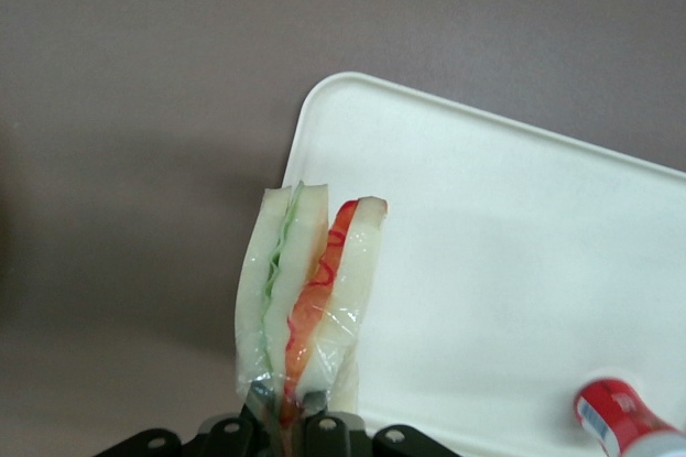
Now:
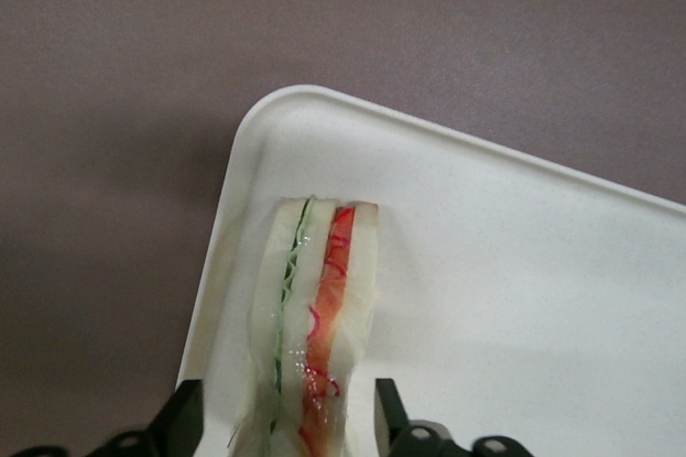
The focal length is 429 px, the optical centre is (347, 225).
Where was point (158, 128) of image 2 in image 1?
[243, 104]
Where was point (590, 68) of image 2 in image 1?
[540, 57]
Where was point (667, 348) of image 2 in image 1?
[602, 253]
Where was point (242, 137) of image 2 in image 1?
[304, 109]
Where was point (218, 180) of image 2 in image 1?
[285, 140]
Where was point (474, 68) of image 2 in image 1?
[461, 58]
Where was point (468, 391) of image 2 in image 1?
[463, 289]
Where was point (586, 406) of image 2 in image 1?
[547, 299]
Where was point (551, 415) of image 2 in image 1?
[522, 306]
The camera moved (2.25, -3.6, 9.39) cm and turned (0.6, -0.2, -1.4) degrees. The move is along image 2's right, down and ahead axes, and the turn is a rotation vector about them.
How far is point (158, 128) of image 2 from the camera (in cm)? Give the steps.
In image 1: (243, 104)
Lens distortion: small
Without the rotation = (243, 104) rotated by (-0.6, 0.2, 1.4) degrees = (248, 106)
Parallax in x = 248 - 158 = 90 px
Pixels from centre = 248 - 347 = -99 px
Depth = (focal length · move right - pixels from centre · move ahead) / parallax = (429 · 2.25 - (-99) · 9.39) / 90 = (965.25 - (-929.61)) / 90 = 1894.86 / 90 = 21.1 cm
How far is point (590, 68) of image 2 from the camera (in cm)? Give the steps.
In image 1: (540, 57)
Lens distortion: small
Without the rotation = (540, 57) rotated by (-0.6, 0.2, 1.4) degrees = (545, 67)
Parallax in x = 545 - 590 = -45 px
Pixels from centre = 545 - 347 = 198 px
Depth = (focal length · move right - pixels from centre · move ahead) / parallax = (429 · 2.25 - 198 · 9.39) / (-45) = (965.25 - 1859.22) / (-45) = -893.97 / (-45) = 19.9 cm
